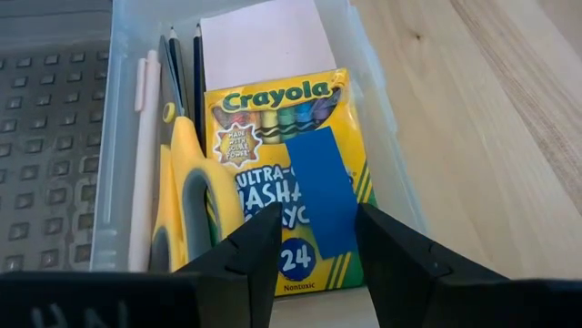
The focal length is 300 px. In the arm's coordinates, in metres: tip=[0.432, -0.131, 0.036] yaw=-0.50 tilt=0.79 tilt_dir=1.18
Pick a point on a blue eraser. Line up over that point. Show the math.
Blue eraser: pixel (330, 201)
Going straight down, the gripper lands at: (320, 218)
Gap right in the picture ≈ 0.004 m
Gap up in the picture ≈ 0.006 m
Picture right, in the arm's axes = (cos(yaw), sin(yaw)) = (cos(-0.50), sin(-0.50)) = (0.878, -0.479)
Picture up, in the arm's axes = (-sin(yaw), cos(yaw)) = (0.479, 0.878)
Move = gap right * picture right + gap up * picture up = 0.004 * (0.878, -0.479) + 0.006 * (0.479, 0.878) = (0.006, 0.003) m
Target = tip + move = (0.432, -0.131) + (0.006, 0.003) = (0.438, -0.128) m
Length of the move = sqrt(0.006^2 + 0.003^2) = 0.007 m
Lined up to begin with (within 0.02 m)? 0.007 < 0.02, so yes
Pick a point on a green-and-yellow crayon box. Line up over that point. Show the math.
Green-and-yellow crayon box: pixel (259, 113)
Going straight down, the gripper lands at: (320, 218)
Gap right in the picture ≈ -0.025 m
Gap up in the picture ≈ 0.048 m
Picture right, in the arm's axes = (cos(yaw), sin(yaw)) = (cos(-0.50), sin(-0.50)) = (0.878, -0.479)
Picture up, in the arm's axes = (-sin(yaw), cos(yaw)) = (0.479, 0.878)
Move = gap right * picture right + gap up * picture up = -0.025 * (0.878, -0.479) + 0.048 * (0.479, 0.878) = (0.001, 0.054) m
Target = tip + move = (0.432, -0.131) + (0.001, 0.054) = (0.433, -0.077) m
Length of the move = sqrt(0.001^2 + 0.054^2) = 0.054 m
Lined up to begin with (within 0.02 m)? 0.054 >= 0.02, so no
